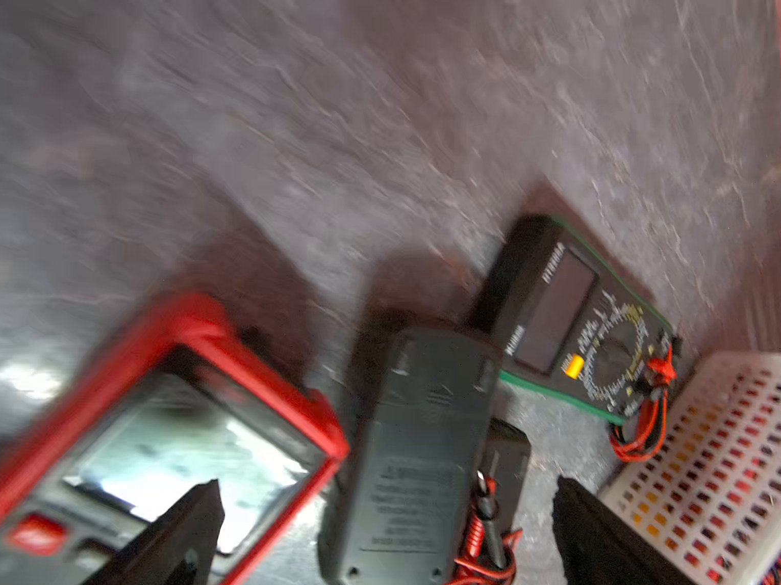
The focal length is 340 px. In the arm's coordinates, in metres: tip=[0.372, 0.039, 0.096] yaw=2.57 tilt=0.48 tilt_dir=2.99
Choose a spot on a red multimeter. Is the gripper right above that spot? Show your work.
Red multimeter: at (179, 415)
Spot straight below the gripper: (336, 410)
Gap right in the image ~ -0.049 m
Gap up in the image ~ 0.017 m
Image right, in the arm's axes = (cos(yaw), sin(yaw)) = (cos(2.57), sin(2.57)) = (-0.841, 0.541)
Image up, in the arm's axes = (-sin(yaw), cos(yaw)) = (-0.541, -0.841)
Move = gap right * image right + gap up * image up = -0.049 * (-0.841, 0.541) + 0.017 * (-0.541, -0.841) = (0.032, -0.041) m
Goal = tip + move = (0.372, 0.039) + (0.032, -0.041) = (0.404, -0.002) m
Length of the move = sqrt(0.032**2 + (-0.041)**2) = 0.052 m
Lined up (within 0.02 m)? 0.052 >= 0.02, so no
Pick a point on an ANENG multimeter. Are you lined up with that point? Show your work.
ANENG multimeter: at (577, 332)
Spot straight below the gripper: (336, 410)
Gap right in the image ~ 0.150 m
Gap up in the image ~ 0.003 m
Image right, in the arm's axes = (cos(yaw), sin(yaw)) = (cos(2.57), sin(2.57)) = (-0.841, 0.541)
Image up, in the arm's axes = (-sin(yaw), cos(yaw)) = (-0.541, -0.841)
Move = gap right * image right + gap up * image up = 0.150 * (-0.841, 0.541) + 0.003 * (-0.541, -0.841) = (-0.128, 0.079) m
Goal = tip + move = (0.372, 0.039) + (-0.128, 0.079) = (0.244, 0.118) m
Length of the move = sqrt((-0.128)**2 + 0.079**2) = 0.150 m
Lined up (within 0.02 m)? 0.150 >= 0.02, so no
